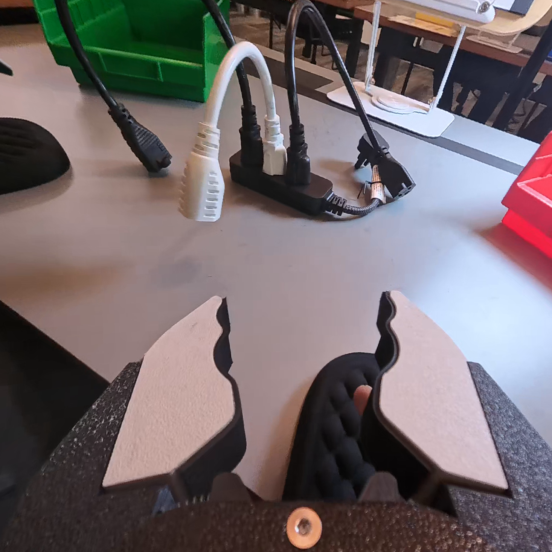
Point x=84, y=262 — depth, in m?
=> 0.27 meters
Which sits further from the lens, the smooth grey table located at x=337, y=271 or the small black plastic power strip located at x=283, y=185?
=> The small black plastic power strip
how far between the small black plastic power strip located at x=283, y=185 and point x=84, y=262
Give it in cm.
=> 20 centimeters
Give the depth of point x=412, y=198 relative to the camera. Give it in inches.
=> 15 inches
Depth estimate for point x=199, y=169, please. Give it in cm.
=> 22 centimeters
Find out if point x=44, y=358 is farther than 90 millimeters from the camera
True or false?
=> True
